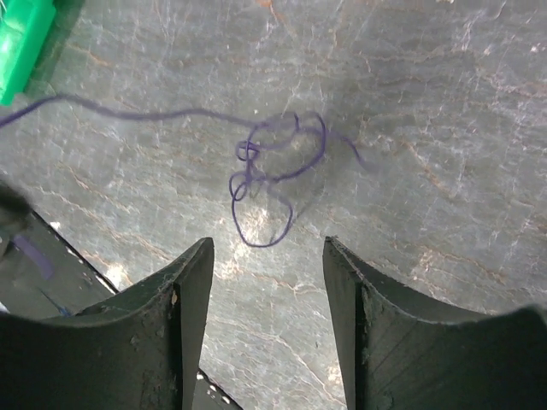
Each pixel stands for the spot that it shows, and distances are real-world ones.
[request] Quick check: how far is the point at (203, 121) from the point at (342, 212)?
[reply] ~14.2 centimeters
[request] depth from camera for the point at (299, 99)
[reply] Its depth is about 26.1 centimeters.
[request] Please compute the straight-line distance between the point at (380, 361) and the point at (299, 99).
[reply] Straight line: 22.2 centimeters.
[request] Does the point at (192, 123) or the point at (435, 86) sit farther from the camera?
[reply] The more distant is the point at (192, 123).
